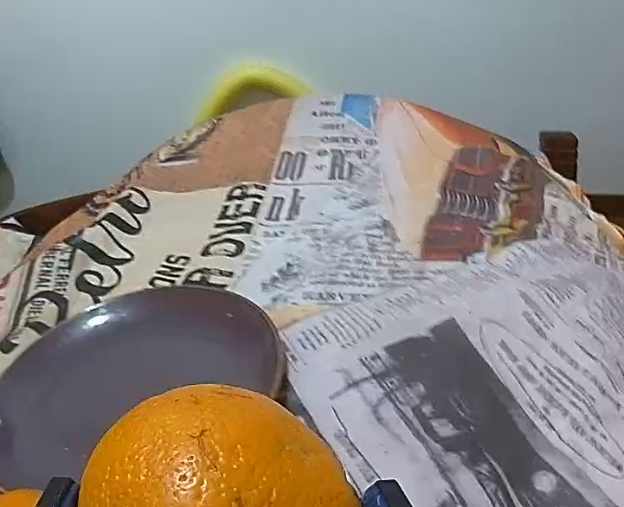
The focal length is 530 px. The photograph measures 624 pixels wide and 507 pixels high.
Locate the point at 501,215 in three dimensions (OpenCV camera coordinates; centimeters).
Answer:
(17.6, -4.0, 47.9)

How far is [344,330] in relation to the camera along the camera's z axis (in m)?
0.33

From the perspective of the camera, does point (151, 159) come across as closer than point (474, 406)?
No

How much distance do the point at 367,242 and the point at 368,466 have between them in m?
0.23

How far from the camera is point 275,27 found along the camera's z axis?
1404mm

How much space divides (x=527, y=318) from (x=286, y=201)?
0.948 feet

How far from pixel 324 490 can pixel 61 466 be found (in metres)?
0.22

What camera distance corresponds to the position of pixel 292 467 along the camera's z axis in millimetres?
100

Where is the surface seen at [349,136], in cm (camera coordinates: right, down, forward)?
(4.7, -14.2, 63.7)

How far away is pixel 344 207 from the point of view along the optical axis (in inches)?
20.81

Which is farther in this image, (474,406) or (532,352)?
(532,352)

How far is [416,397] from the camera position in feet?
0.90

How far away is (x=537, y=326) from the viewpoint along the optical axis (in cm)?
32.1

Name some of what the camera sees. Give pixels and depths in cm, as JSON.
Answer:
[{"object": "purple plate", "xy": [63, 401], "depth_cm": 30.7}, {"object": "newspaper-print cloth", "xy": [496, 340], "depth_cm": 31.6}]

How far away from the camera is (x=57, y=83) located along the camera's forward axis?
4.896 ft

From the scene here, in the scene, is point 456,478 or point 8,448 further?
point 8,448

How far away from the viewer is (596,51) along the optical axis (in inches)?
52.76

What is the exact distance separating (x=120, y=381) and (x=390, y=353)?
0.17 m
